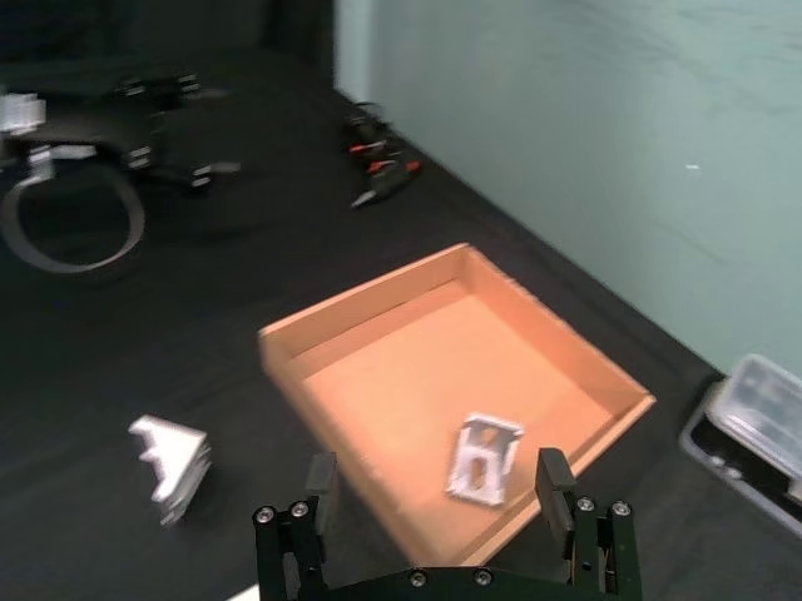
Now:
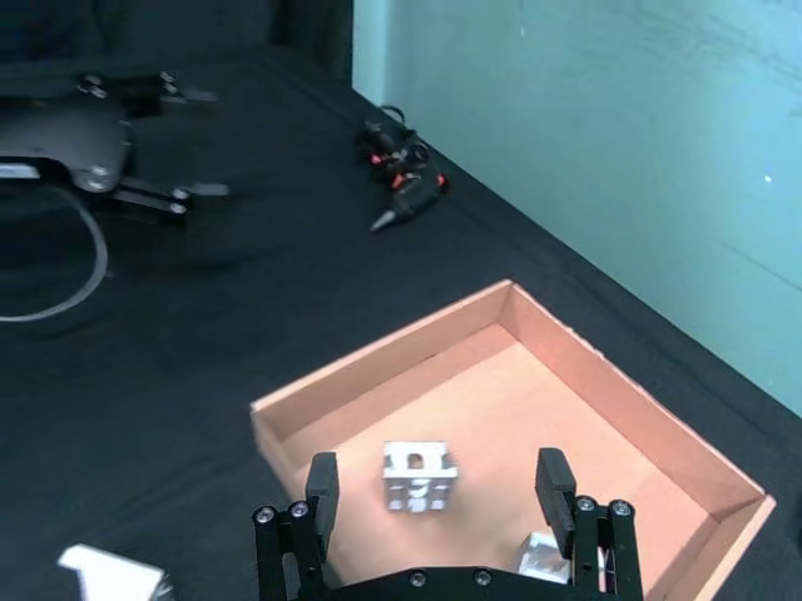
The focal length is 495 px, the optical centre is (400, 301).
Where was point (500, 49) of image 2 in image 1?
[469, 51]
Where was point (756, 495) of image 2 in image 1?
[641, 395]
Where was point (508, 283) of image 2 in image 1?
[463, 245]
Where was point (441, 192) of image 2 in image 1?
[413, 175]
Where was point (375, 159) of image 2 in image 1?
[355, 148]
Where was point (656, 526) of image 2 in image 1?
[570, 424]
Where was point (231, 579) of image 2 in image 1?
[250, 451]
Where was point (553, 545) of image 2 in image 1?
[484, 419]
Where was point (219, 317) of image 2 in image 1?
[230, 273]
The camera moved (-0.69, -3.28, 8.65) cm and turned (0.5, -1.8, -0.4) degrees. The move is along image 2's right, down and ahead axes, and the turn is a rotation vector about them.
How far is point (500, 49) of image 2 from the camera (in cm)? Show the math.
Match in image 1: (469, 51)
Lens distortion: small
Without the rotation = (469, 51) rotated by (-0.5, 1.8, 0.4) degrees = (486, 56)
Disparity in x = 486 − 500 = -14 px
Pixels from centre = 486 − 400 = 86 px
Depth = (focal length × move right − pixels from centre × move ahead) ÷ disparity = (495 × (-0.69) − 86 × 8.65) ÷ (-14) = (-341.55 − 743.9) ÷ (-14) = -1085.45 ÷ (-14) = 77.5 cm
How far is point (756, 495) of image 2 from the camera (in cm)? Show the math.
Match in image 1: (641, 395)
Lens distortion: small
Without the rotation = (641, 395) rotated by (-0.5, 1.8, 0.4) degrees = (660, 403)
Disparity in x = 660 − 756 = -96 px
Pixels from centre = 660 − 400 = 260 px
Depth = (focal length × move right − pixels from centre × move ahead) ÷ disparity = (495 × (-0.69) − 260 × 8.65) ÷ (-96) = (-341.55 − 2249) ÷ (-96) = -2590.55 ÷ (-96) = 27.0 cm
